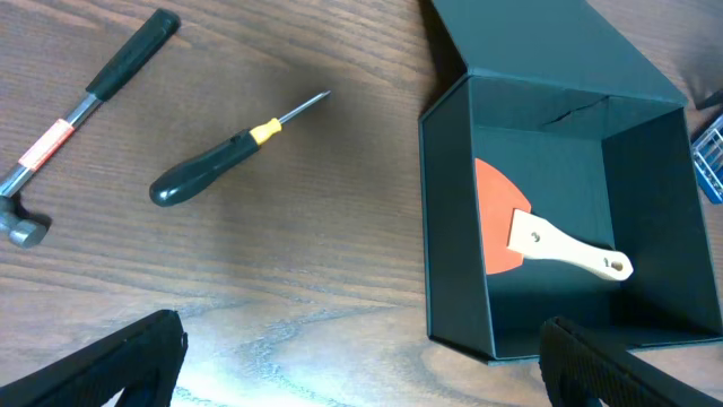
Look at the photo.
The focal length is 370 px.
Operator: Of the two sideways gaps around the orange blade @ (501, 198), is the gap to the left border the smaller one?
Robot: No.
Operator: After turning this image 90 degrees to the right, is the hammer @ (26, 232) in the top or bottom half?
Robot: Top.
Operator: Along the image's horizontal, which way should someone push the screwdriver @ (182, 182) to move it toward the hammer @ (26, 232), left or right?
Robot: Left.
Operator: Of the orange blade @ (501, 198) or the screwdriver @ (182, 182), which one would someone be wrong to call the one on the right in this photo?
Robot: The screwdriver.
